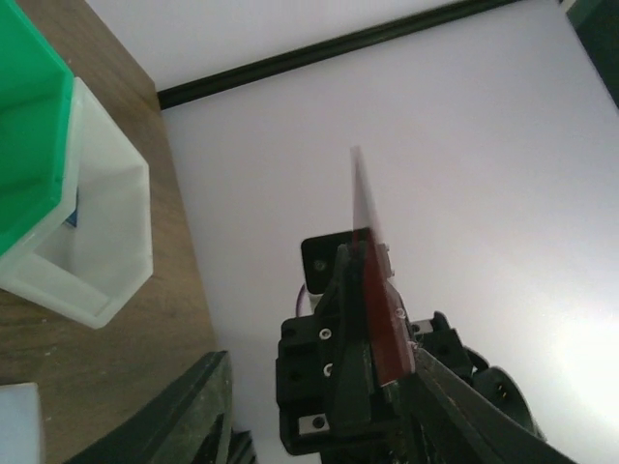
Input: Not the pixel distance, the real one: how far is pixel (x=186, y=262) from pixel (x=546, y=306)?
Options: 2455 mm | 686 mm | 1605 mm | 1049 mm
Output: 686 mm
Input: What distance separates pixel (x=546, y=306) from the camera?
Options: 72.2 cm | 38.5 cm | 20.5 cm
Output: 72.2 cm
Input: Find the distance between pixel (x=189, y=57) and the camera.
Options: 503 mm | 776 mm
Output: 776 mm
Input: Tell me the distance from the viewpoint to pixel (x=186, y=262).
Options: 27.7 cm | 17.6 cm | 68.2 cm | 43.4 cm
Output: 68.2 cm
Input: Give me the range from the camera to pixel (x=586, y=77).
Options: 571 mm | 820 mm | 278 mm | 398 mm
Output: 820 mm
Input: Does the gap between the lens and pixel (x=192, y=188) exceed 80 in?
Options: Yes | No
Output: No
